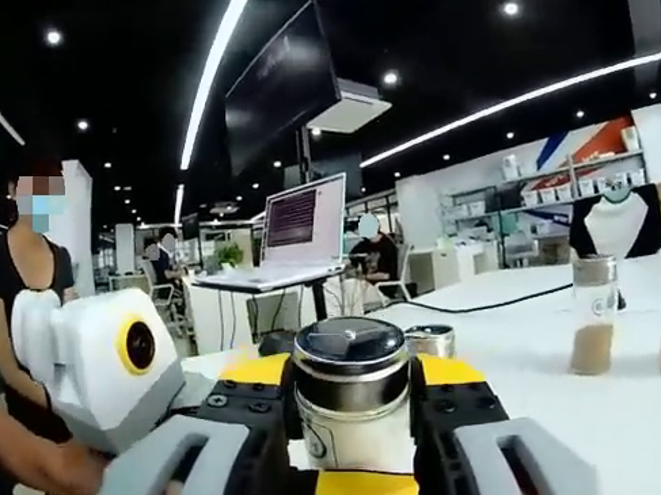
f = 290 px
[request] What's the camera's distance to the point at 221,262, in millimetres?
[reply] 2984 millimetres
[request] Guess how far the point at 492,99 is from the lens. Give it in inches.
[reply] 132.4 inches
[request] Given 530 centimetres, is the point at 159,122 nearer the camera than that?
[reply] yes
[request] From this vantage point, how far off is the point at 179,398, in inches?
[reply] 5.1 inches
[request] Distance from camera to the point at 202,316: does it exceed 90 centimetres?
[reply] yes
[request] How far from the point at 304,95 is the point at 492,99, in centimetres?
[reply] 409.3 centimetres
